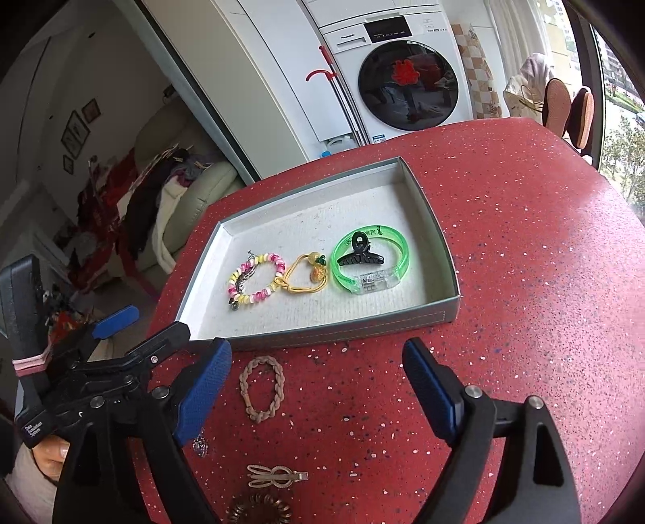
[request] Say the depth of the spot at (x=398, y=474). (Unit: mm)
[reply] 117
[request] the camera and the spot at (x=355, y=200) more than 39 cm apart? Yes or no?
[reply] No
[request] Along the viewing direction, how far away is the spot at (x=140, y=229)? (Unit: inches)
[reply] 37.5
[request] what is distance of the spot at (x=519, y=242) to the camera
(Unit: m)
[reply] 0.174
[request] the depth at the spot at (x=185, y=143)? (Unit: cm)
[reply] 111.5
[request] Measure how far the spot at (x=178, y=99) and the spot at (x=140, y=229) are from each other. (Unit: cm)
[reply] 90.0
